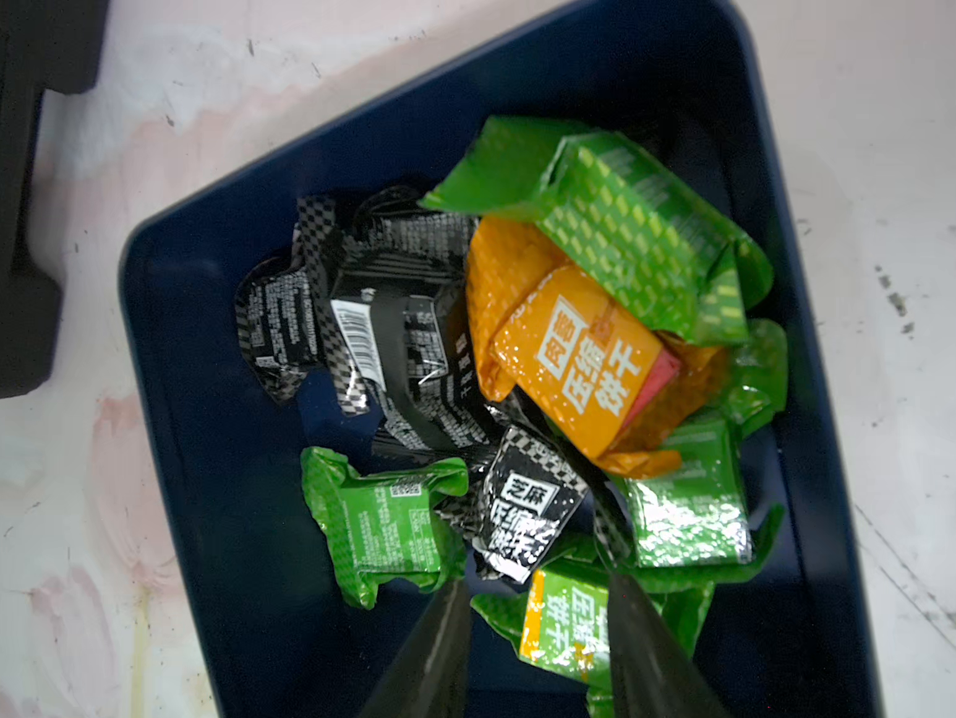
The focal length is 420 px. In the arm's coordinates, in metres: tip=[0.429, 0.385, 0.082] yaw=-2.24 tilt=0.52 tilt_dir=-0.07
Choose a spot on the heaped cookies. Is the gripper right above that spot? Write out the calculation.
Heaped cookies: at (575, 359)
Going straight down, the gripper lands at: (577, 521)
Gap right in the image ≈ 0.006 m
Gap up in the image ≈ 0.051 m
Image right, in the arm's axes = (cos(yaw), sin(yaw)) = (cos(-2.24), sin(-2.24)) = (-0.620, -0.784)
Image up, in the arm's axes = (-sin(yaw), cos(yaw)) = (0.784, -0.620)
Move = gap right * image right + gap up * image up = 0.006 * (-0.620, -0.784) + 0.051 * (0.784, -0.620) = (0.036, -0.036) m
Goal = tip + move = (0.429, 0.385) + (0.036, -0.036) = (0.465, 0.349) m
Length of the move = sqrt(0.036^2 + (-0.036)^2) = 0.051 m
Lined up (within 0.02 m)? 0.051 >= 0.02, so no
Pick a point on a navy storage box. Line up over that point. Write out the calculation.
Navy storage box: at (203, 450)
Going straight down, the gripper lands at: (577, 521)
Gap right in the image ≈ -0.124 m
Gap up in the image ≈ 0.019 m
Image right, in the arm's axes = (cos(yaw), sin(yaw)) = (cos(-2.24), sin(-2.24)) = (-0.620, -0.784)
Image up, in the arm's axes = (-sin(yaw), cos(yaw)) = (0.784, -0.620)
Move = gap right * image right + gap up * image up = -0.124 * (-0.620, -0.784) + 0.019 * (0.784, -0.620) = (0.092, 0.085) m
Goal = tip + move = (0.429, 0.385) + (0.092, 0.085) = (0.521, 0.470) m
Length of the move = sqrt(0.092^2 + 0.085^2) = 0.125 m
Lined up to begin with (within 0.02 m)? 0.125 >= 0.02, so no
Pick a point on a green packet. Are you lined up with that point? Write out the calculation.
Green packet: at (566, 627)
Going straight down, the gripper lands at: (577, 521)
Gap right in the image ≈ -0.002 m
Gap up in the image ≈ -0.028 m
Image right, in the arm's axes = (cos(yaw), sin(yaw)) = (cos(-2.24), sin(-2.24)) = (-0.620, -0.784)
Image up, in the arm's axes = (-sin(yaw), cos(yaw)) = (0.784, -0.620)
Move = gap right * image right + gap up * image up = -0.002 * (-0.620, -0.784) + (-0.028) * (0.784, -0.620) = (-0.021, 0.019) m
Goal = tip + move = (0.429, 0.385) + (-0.021, 0.019) = (0.408, 0.404) m
Length of the move = sqrt((-0.021)^2 + 0.019^2) = 0.028 m
Lined up (within 0.02 m)? 0.028 >= 0.02, so no
